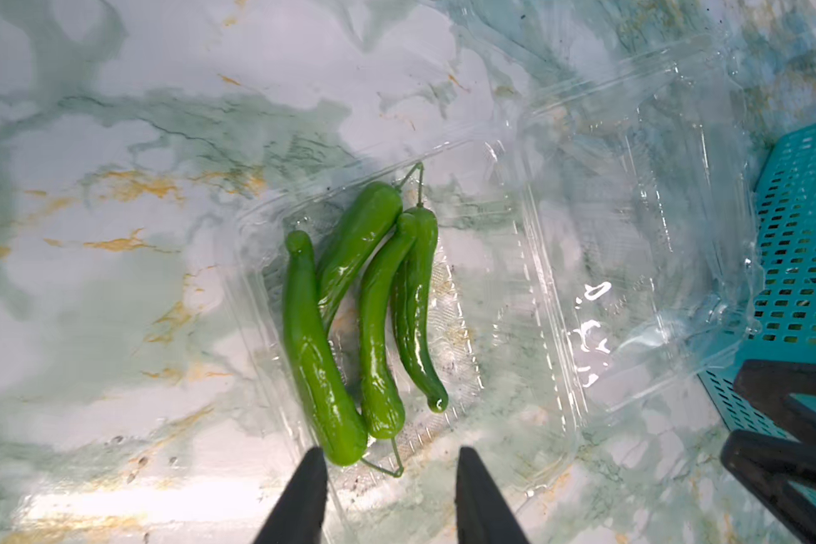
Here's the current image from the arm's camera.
lateral offset of the green pepper at pixel <331, 410> from the gripper fingers in centimetres? Answer: left by 2.2 centimeters
Give the along-axis distance from the fingertip plane to the slender pepper at pixel <410, 288>. In centimetres, please. Answer: 11.5 centimeters
Operator check: the slender pepper at pixel <410, 288> left or right of TCP? Answer: right
depth from camera for the green pepper at pixel <331, 410>
In centimetres, please. Answer: 18.7 centimeters
